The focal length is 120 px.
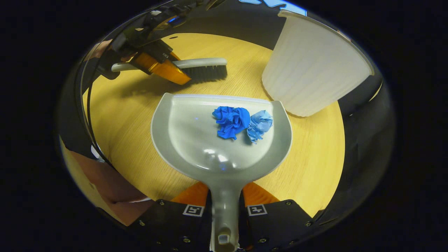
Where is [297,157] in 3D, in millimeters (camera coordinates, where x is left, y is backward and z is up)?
(-146, -185, -66)

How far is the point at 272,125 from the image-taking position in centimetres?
17.6

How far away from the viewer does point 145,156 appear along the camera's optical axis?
161mm

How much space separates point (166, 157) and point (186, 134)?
5.8 cm

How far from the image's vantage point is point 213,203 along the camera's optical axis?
8.6 cm

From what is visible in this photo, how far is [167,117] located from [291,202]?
0.209m

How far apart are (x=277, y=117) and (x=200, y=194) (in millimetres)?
178

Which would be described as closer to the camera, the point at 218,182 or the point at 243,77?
the point at 218,182

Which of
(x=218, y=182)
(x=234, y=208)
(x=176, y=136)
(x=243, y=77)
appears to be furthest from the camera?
(x=243, y=77)

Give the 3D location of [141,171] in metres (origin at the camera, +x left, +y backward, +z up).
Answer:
(0.150, -0.149, -0.088)

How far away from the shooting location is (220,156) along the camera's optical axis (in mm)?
161

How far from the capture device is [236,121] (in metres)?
0.164

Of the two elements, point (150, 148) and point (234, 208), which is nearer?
point (234, 208)

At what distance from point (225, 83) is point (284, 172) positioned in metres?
0.249

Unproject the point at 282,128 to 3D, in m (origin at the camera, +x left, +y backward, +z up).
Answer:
(-0.095, -0.168, 0.001)

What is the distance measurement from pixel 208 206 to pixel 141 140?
182 mm

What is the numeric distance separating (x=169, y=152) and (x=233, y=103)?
5.44 inches

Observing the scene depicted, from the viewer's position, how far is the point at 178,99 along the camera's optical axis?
7.29 inches

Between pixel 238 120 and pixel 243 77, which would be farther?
pixel 243 77

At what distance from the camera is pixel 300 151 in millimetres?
191

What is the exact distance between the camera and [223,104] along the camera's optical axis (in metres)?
0.192

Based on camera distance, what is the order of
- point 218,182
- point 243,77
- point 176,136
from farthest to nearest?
point 243,77
point 176,136
point 218,182

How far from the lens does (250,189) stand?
104mm
